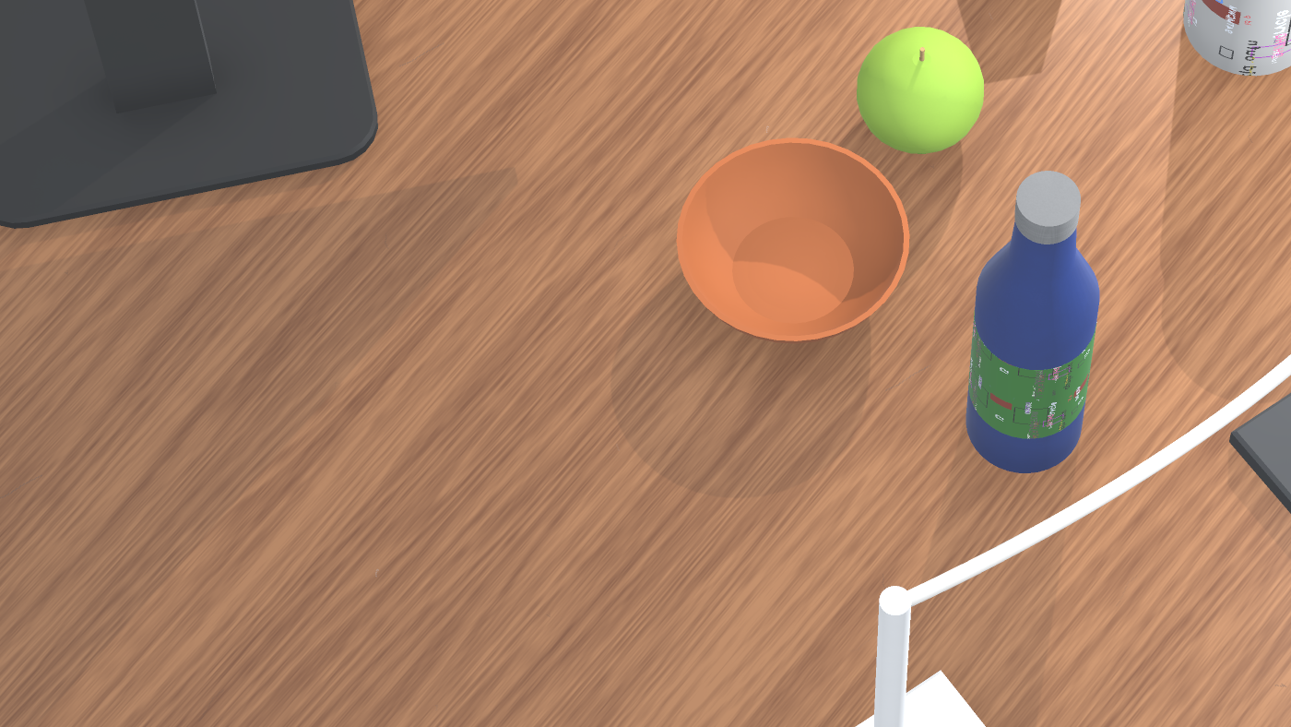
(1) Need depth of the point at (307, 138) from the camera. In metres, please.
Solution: 2.2 m
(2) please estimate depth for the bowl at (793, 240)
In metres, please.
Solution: 2.1 m
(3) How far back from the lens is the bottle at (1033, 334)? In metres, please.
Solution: 1.9 m
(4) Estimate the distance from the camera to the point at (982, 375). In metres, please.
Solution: 2.0 m
